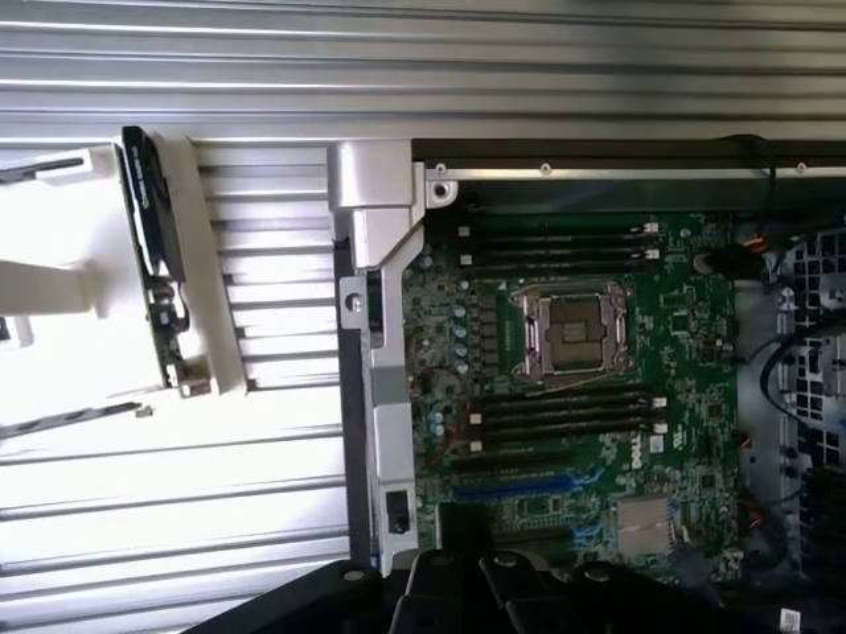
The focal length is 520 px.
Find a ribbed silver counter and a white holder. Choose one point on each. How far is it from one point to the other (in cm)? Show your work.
Ribbed silver counter: at (172, 527), depth ≈ 38.2 cm
White holder: at (78, 289), depth ≈ 35.3 cm
Offset in the image plane ≈ 18.2 cm
Depth offset = 38.2 − 35.3 = 2.9 cm
Distance = √(offset in the image plane² + depth offset²) = √(18.2² + 2.9²) = 18.4 cm
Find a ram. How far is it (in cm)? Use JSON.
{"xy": [562, 256], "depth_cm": 40.3}
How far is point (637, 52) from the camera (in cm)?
42.9
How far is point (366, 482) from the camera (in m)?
0.390
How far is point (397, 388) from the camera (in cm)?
24.0
